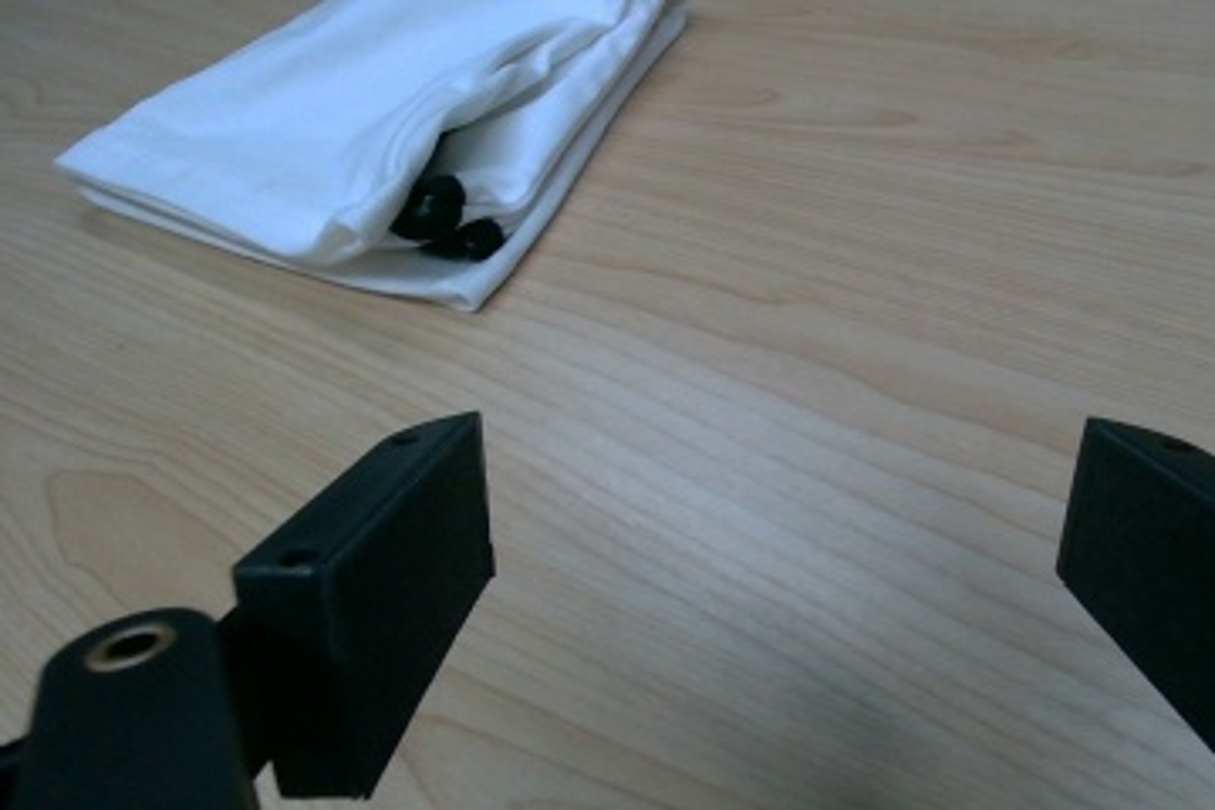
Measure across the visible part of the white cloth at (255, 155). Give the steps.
Actual size ≈ 18.5 cm
Opposite edges: (62, 155), (588, 155)
Apparent size = 588 - 62 = 526 px
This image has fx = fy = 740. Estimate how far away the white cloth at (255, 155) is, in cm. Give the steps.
Depth = focal length * actual size / apparent size = 740 * 18.5 / 526 = 26.0 cm
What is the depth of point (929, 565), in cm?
14.3
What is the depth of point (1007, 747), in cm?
12.1
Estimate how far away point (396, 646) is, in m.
0.074
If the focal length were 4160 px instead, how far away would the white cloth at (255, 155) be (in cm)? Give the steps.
Depth = focal length * actual size / apparent size = 4160 * 18.5 / 526 = 146.3 cm
